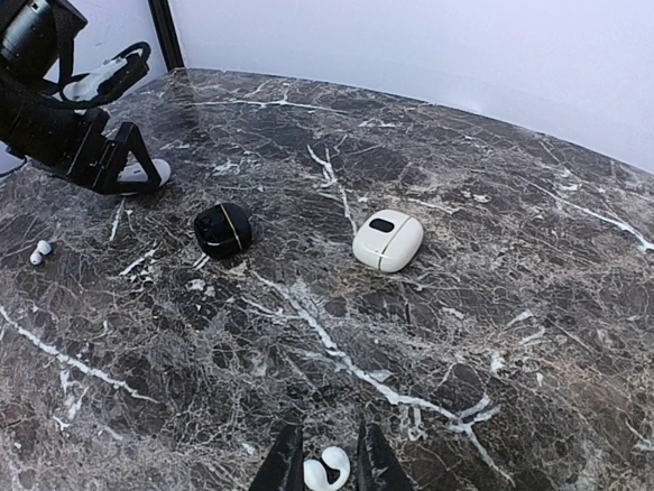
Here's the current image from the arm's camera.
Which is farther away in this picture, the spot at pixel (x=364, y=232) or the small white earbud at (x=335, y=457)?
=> Farther: the spot at pixel (x=364, y=232)
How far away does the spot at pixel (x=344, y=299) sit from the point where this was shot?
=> The camera is 10.5 inches from the spot at pixel (x=344, y=299).
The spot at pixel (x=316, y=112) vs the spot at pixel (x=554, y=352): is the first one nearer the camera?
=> No
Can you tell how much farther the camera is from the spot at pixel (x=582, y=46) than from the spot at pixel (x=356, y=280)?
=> Just about 2.3 inches.
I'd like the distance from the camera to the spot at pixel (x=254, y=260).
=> That's 11.8 inches.
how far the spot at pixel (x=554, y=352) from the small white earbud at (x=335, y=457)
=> It comes to 6.2 inches.
